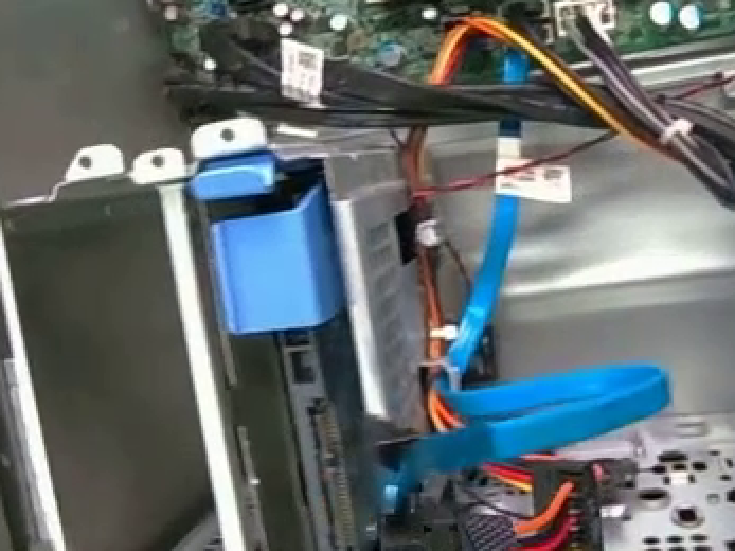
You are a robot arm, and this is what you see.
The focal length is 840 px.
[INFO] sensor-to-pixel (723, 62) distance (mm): 293
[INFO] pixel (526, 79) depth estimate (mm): 269
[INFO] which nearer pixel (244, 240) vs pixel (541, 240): pixel (244, 240)
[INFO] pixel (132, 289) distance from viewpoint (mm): 291
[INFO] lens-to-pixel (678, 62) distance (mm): 295
